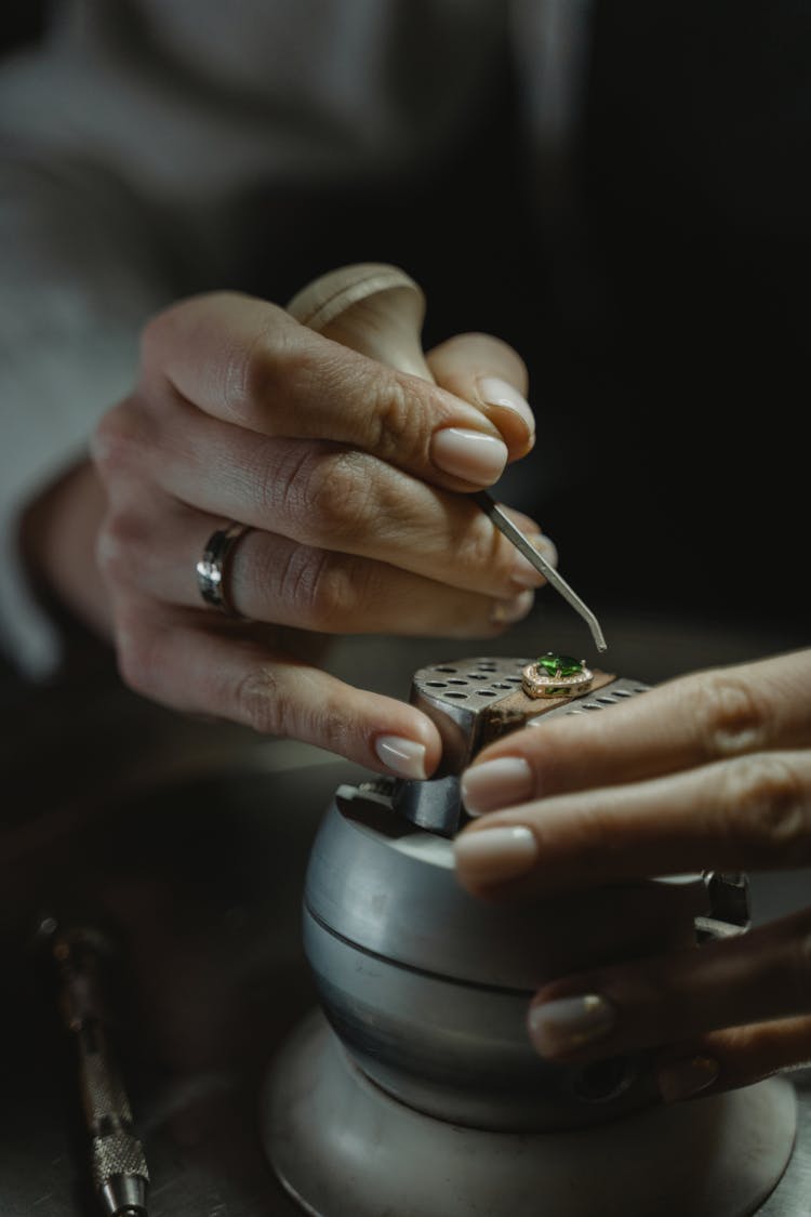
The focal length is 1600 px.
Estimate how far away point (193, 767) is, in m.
0.396
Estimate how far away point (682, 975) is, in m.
0.253
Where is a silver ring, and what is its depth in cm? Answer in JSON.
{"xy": [217, 566], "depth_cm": 34.1}
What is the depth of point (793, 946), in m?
0.256
